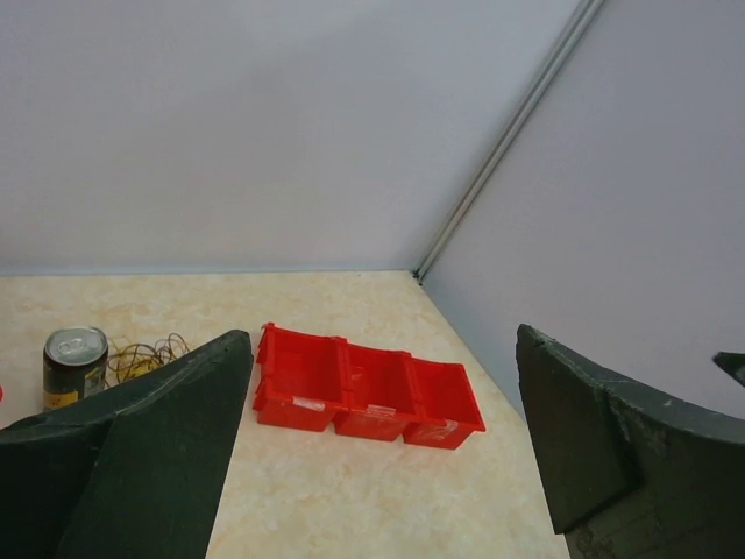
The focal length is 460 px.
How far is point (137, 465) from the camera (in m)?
0.082
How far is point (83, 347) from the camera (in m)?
0.461
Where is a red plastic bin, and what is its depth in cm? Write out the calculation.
Location: (448, 408)
Edge pixels: (441, 448), (452, 363)
Apparent size = sqrt((452 - 441)^2 + (448 - 363)^2) = 86 px
Physical size ≈ 15.9 cm
Depth = focal length * physical size / apparent size = 460 * 15.9 / 86 = 85.0 cm
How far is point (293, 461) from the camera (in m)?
0.633
